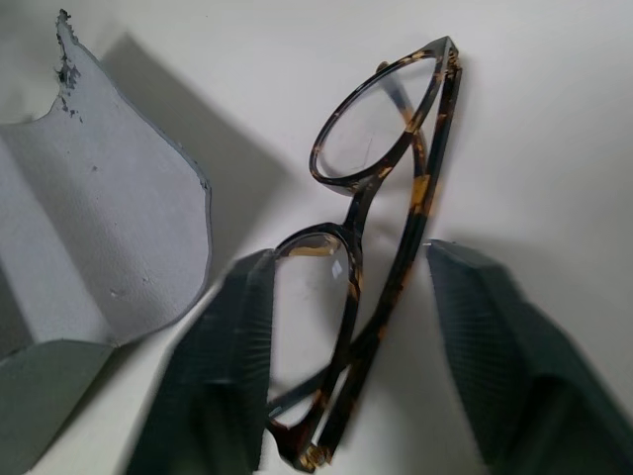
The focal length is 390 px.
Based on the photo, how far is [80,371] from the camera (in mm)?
117

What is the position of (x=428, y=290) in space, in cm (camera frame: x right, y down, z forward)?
(3.3, 1.6, 11.1)

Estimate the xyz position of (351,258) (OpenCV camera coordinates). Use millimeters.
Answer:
(11, 7, 114)

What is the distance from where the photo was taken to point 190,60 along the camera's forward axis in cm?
18.5

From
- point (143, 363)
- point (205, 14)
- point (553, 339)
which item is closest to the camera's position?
point (553, 339)

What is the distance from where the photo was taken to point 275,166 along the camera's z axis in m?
0.145

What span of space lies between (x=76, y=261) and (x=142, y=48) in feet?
0.382

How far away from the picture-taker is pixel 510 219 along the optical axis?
0.112 meters

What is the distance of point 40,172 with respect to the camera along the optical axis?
19.0cm

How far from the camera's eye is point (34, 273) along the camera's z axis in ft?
0.536

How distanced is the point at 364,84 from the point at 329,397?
0.352 feet

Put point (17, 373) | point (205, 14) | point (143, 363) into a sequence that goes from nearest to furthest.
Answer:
point (17, 373) < point (143, 363) < point (205, 14)

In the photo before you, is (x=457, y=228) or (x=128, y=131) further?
(x=128, y=131)

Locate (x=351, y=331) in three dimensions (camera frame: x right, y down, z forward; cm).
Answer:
(1.1, 2.7, 10.9)

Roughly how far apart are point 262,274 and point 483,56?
0.359ft

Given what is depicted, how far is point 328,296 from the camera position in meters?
0.121

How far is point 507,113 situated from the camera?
125 millimetres

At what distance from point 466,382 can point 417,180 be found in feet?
0.210

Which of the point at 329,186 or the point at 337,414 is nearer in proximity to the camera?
the point at 337,414

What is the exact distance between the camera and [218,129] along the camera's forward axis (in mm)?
160

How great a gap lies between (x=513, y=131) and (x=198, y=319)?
10.9 cm

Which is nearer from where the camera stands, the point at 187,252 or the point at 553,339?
the point at 553,339

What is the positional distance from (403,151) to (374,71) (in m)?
0.043
